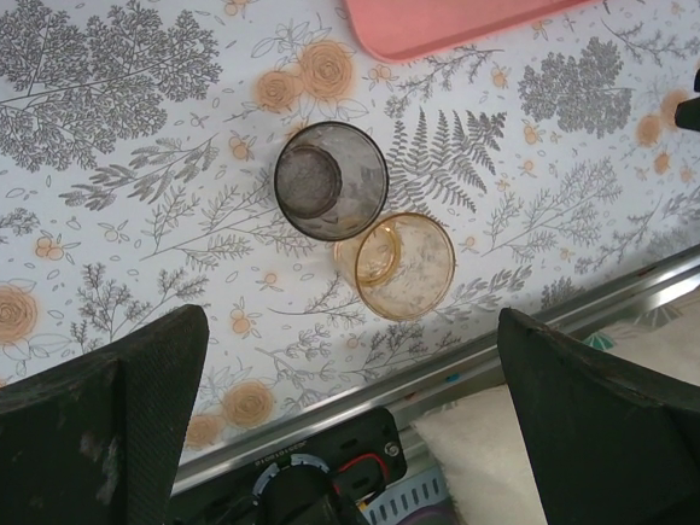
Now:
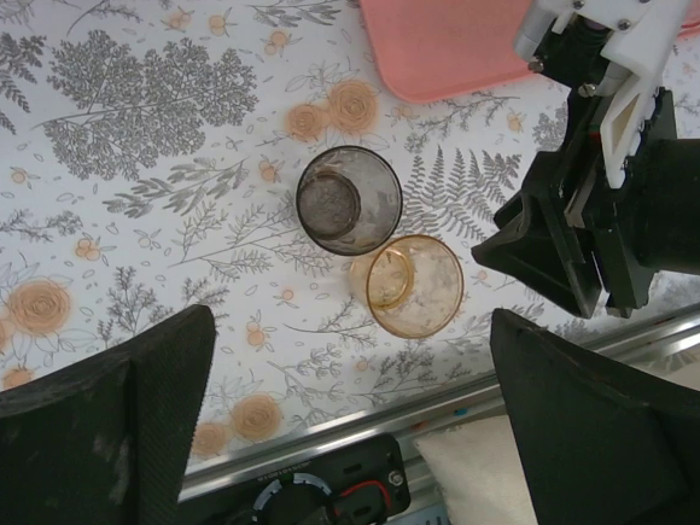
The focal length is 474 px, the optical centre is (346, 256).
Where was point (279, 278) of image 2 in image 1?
[260, 261]
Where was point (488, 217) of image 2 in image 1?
[474, 181]
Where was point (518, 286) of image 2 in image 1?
[506, 250]
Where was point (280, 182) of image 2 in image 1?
[254, 160]
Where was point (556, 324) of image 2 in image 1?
[544, 284]
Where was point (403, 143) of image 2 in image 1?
[383, 107]
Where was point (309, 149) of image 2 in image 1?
[282, 120]
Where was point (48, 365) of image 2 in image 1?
[22, 373]
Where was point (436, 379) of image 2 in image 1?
[427, 349]
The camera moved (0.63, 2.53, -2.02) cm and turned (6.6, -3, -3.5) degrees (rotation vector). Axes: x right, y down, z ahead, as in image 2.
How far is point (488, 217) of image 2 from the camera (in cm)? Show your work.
In image 1: (474, 181)
Lens distortion: small
With the camera's turn undone = (474, 181) rotated by (-6.6, 3, 3.5) degrees = (502, 244)
Disparity in y = 244 − 217 = 27 px
Pixels from centre = 244 − 256 = -12 px
Depth = (focal length × move down − pixels from centre × move ahead) / disparity = (474 × 2.53 − (-12) × (-2.02)) / 27 = (1199.22 − 24.24) / 27 = 1174.98 / 27 = 43.5 cm
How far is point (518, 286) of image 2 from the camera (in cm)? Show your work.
In image 1: (506, 250)
Lens distortion: small
With the camera's turn undone = (506, 250) rotated by (-6.6, 3, 3.5) degrees = (534, 316)
Disparity in y = 316 − 286 = 30 px
Pixels from centre = 316 − 256 = 60 px
Depth = (focal length × move down − pixels from centre × move ahead) / disparity = (474 × 2.53 − 60 × (-2.02)) / 30 = (1199.22 − (-121.2)) / 30 = 1320.42 / 30 = 44.0 cm
